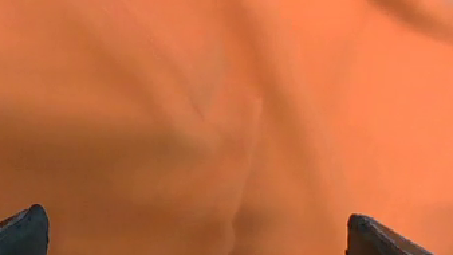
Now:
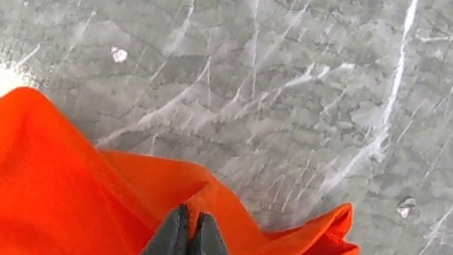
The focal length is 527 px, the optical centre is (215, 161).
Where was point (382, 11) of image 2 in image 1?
out of view
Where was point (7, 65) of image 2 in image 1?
out of view
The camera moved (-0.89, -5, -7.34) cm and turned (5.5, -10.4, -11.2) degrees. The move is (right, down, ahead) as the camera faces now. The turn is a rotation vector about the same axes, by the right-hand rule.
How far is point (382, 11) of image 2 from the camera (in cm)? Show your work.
Same point in image 1: out of view, so can't triangulate
Depth by eye ≈ 28.0 cm
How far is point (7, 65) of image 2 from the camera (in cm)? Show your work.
Same point in image 1: out of view, so can't triangulate
Depth by eye ≈ 21.7 cm
